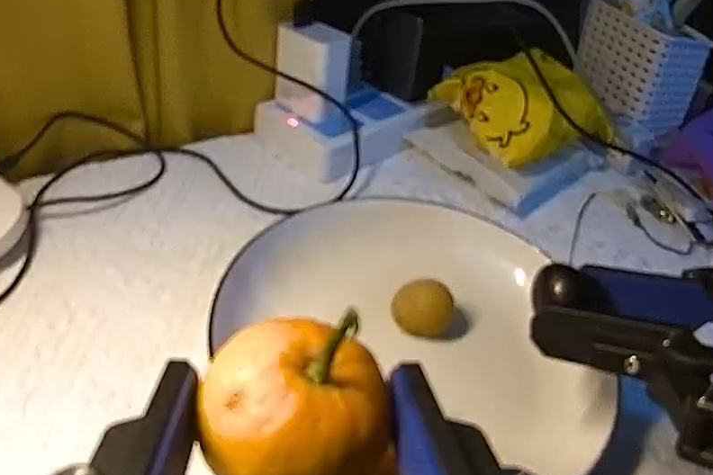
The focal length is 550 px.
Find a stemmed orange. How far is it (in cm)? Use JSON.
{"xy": [293, 424], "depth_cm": 9.3}
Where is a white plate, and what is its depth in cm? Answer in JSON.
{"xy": [510, 424], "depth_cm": 21.0}
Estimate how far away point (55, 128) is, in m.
0.327
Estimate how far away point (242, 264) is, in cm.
24.0
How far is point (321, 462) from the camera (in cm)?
9.2
